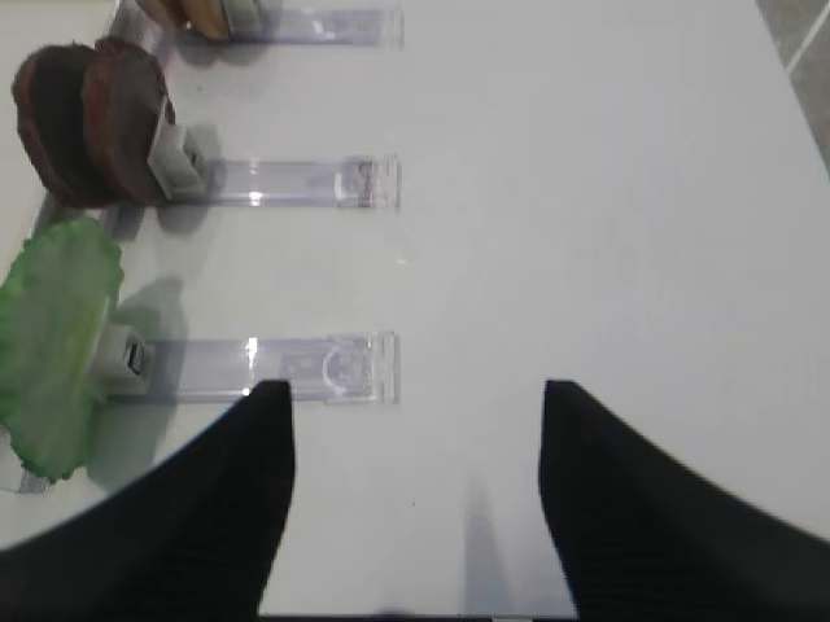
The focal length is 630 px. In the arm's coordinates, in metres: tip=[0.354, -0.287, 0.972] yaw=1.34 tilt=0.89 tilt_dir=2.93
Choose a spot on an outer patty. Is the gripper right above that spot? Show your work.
Outer patty: pixel (47, 84)
Where the gripper would land: (421, 551)
Error right in the image ≈ -0.187 m
Error up in the image ≈ 0.208 m
Image right, in the arm's axes = (cos(yaw), sin(yaw)) = (cos(1.34), sin(1.34)) = (0.229, 0.973)
Image up, in the arm's axes = (-sin(yaw), cos(yaw)) = (-0.973, 0.229)
Move = error right × image right + error up × image up = -0.187 × (0.229, 0.973) + 0.208 × (-0.973, 0.229) = (-0.245, -0.134) m
Target = tip + move = (0.354, -0.287) + (-0.245, -0.134) = (0.109, -0.421) m
Length of the move = √((-0.245)² + (-0.134)²) = 0.279 m
Lined up (within 0.02 m)? 0.279 ≥ 0.02, so no
